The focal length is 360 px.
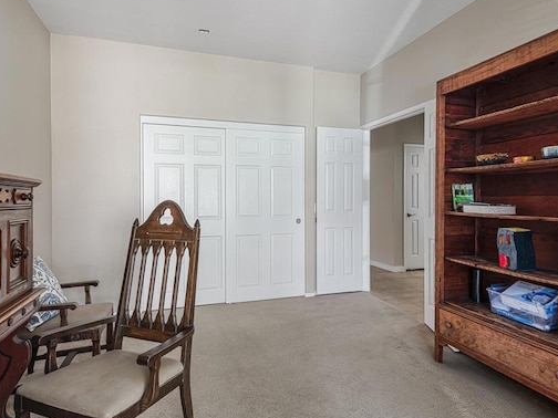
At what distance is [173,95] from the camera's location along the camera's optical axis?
13.1ft

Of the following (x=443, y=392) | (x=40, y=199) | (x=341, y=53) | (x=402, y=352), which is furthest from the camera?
(x=341, y=53)

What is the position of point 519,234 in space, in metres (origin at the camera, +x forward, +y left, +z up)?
(2.22, -1.51, -0.16)

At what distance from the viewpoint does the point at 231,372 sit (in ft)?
8.59

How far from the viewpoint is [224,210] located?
422 centimetres

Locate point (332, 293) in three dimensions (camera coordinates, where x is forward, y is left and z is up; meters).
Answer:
(4.63, -0.69, -1.08)

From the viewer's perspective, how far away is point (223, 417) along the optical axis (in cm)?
209

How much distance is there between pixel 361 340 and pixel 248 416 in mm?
1358

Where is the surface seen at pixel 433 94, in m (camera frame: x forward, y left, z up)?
(3.34, -1.46, 1.08)

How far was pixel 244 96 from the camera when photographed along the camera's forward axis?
4244 millimetres

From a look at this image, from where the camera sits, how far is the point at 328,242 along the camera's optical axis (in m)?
4.61

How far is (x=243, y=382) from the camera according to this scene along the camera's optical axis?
2476 mm

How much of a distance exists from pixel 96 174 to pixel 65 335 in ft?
7.61

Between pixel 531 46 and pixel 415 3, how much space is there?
4.19ft

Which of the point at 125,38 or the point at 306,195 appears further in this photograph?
the point at 306,195

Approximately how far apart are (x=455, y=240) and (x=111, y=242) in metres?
3.30

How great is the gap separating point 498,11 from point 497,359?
248 cm

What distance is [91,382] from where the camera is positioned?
1531 mm

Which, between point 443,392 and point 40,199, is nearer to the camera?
point 443,392

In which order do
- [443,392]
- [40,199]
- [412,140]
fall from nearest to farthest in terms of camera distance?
[443,392] < [40,199] < [412,140]

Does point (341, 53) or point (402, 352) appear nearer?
point (402, 352)

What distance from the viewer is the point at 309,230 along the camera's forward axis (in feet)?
14.9

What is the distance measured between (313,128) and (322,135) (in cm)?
14
